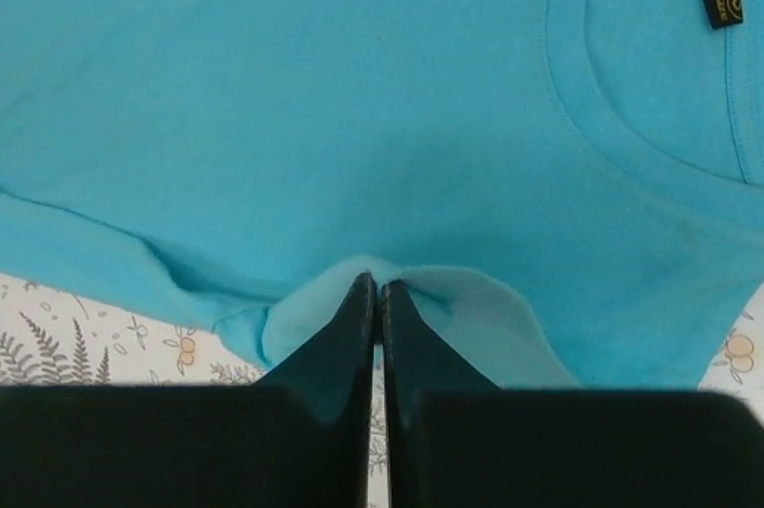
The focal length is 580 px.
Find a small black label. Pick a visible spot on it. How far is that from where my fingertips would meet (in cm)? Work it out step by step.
Where the fingertips would meet: at (379, 286), depth ~ 14.9 cm
Small black label: at (724, 2), depth ~ 22.7 cm
Forward = object depth - fingertip depth = 22.7 - 14.9 = 7.8 cm
Right of the fingertips ~ 13.6 cm
Down from the fingertips ~ -10.2 cm
Distance = sqrt(forward**2 + right**2 + down**2) = sqrt(7.8**2 + 13.6**2 + (-10.2)**2) = 18.7 cm
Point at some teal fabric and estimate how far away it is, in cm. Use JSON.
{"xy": [222, 86], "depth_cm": 30.7}
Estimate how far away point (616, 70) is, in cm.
25.0
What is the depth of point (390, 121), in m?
0.282
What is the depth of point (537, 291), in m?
0.269
